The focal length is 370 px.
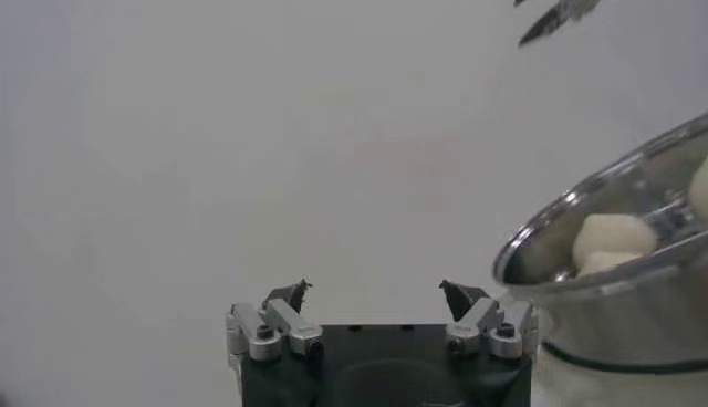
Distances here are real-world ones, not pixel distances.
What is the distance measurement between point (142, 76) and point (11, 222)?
347mm

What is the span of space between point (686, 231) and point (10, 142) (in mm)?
997

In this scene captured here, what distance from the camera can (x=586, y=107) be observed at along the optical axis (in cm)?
61.8

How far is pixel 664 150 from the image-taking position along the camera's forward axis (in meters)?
0.38

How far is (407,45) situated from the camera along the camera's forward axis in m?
0.64

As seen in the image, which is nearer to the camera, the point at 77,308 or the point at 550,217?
the point at 550,217

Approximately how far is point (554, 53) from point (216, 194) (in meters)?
0.64

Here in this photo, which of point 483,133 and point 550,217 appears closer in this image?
point 550,217

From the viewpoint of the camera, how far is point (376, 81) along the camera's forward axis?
25.00 inches

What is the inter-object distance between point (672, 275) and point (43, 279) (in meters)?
0.85

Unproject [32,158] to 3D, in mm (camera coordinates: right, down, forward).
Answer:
(-577, -83, 643)

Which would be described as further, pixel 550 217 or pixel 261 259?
pixel 261 259

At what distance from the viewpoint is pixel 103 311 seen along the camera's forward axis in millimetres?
638

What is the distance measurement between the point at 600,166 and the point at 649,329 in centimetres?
49.1

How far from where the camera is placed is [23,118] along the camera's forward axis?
64.1cm

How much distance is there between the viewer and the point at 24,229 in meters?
0.64

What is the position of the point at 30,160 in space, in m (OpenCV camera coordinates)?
(-0.580, -0.079, 0.642)

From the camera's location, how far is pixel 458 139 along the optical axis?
0.63 metres

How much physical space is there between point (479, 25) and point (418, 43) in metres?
0.11

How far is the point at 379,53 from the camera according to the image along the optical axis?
63.7cm

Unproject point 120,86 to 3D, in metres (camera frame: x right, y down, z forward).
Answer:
(-0.418, -0.209, 0.639)
